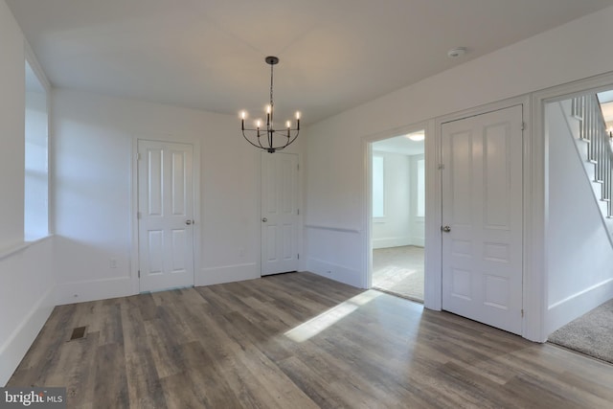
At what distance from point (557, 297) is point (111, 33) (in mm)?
4711

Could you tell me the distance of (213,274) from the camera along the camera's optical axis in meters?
4.73

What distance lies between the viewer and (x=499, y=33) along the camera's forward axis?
257 cm

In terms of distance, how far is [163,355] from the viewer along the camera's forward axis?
8.17 feet

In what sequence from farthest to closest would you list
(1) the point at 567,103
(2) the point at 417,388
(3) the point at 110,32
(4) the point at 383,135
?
1. (4) the point at 383,135
2. (1) the point at 567,103
3. (3) the point at 110,32
4. (2) the point at 417,388

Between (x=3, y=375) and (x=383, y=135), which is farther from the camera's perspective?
(x=383, y=135)

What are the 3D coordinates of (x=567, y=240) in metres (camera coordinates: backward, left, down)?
(-3.03, -2.61, 0.36)

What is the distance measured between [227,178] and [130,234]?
159 cm

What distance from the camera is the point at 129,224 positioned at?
4.16 m

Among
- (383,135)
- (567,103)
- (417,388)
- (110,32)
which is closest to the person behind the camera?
(417,388)

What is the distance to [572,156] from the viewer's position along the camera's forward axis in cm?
313

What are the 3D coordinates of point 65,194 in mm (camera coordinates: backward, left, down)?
(-3807, 3028, -120)

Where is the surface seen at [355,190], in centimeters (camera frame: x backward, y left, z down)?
(-454, -74, -22)

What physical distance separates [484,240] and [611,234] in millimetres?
1992

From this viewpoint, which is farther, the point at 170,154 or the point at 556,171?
the point at 170,154

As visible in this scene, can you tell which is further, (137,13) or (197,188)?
(197,188)

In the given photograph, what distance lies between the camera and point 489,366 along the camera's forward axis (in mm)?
2281

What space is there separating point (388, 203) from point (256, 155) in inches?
182

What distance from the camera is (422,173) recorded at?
8.63 m

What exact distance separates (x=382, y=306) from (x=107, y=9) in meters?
3.84

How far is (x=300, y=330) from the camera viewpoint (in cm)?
296

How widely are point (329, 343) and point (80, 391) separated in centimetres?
183

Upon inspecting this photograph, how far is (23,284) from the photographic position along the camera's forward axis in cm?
258
